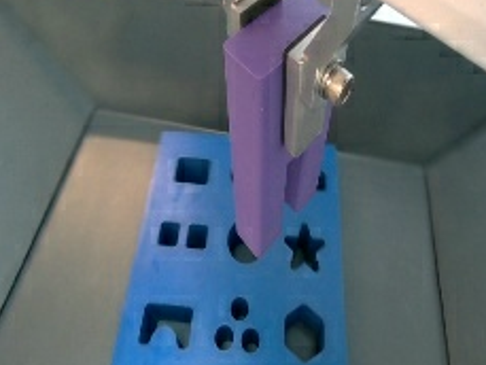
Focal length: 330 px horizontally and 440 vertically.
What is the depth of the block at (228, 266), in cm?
35.9
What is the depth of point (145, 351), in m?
0.324
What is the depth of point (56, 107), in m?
0.472
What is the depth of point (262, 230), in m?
0.173
